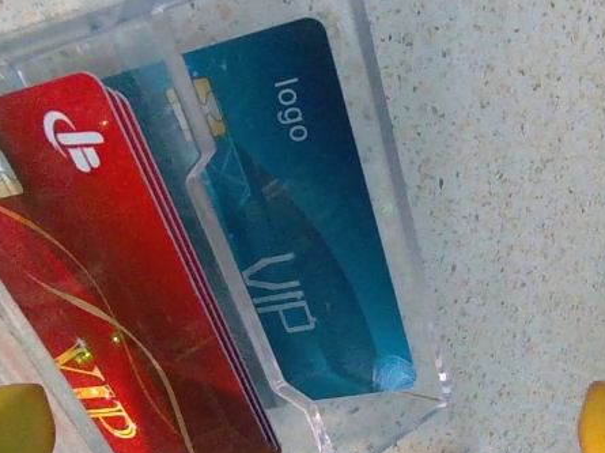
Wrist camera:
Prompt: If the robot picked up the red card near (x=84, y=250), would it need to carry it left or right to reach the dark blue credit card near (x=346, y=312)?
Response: Right.

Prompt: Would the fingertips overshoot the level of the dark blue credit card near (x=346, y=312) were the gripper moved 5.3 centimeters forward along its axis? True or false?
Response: True.

